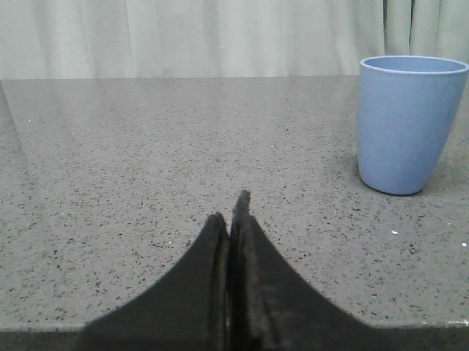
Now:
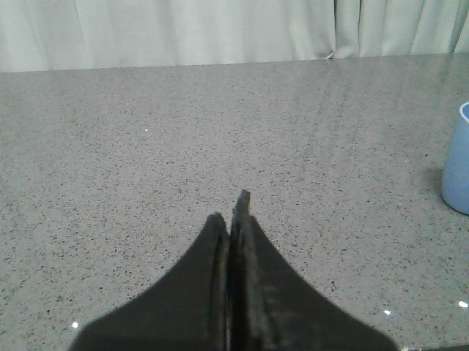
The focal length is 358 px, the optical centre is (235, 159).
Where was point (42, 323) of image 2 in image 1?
[45, 264]
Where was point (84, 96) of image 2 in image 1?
[126, 95]
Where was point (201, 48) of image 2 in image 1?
[245, 61]
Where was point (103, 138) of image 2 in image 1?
[140, 123]
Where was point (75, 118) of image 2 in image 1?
[114, 109]
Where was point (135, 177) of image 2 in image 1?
[169, 151]
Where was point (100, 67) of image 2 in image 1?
[144, 78]
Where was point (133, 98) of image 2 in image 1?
[174, 97]
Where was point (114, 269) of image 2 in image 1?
[137, 221]
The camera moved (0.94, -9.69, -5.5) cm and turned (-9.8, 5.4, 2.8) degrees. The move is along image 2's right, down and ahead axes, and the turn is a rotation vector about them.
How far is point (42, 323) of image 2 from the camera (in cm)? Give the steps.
In image 1: (45, 264)
Lens distortion: small
Corrected for the turn = (45, 264) rotated by (9.8, -5.4, -2.8) degrees = (12, 214)
Parallax in y = 214 − 323 = -109 px
Pixels from centre = 214 − 159 = 55 px
Depth = (focal length × move down − pixels from centre × move ahead) / parallax = (358 × (-9.69) − 55 × (-5.5)) / (-109) = (-3469.02 − (-302.5)) / (-109) = -3166.52 / (-109) = 29.1 cm
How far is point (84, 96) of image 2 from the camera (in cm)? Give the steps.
In image 1: (126, 95)
Lens distortion: small
Corrected for the turn = (126, 95) rotated by (9.8, -5.4, -2.8) degrees = (77, 32)
Parallax in y = 32 − 96 = -64 px
Pixels from centre = 32 − 159 = -127 px
Depth = (focal length × move down − pixels from centre × move ahead) / parallax = (358 × (-9.69) − (-127) × (-5.5)) / (-64) = (-3469.02 − 698.5) / (-64) = -4167.52 / (-64) = 65.1 cm
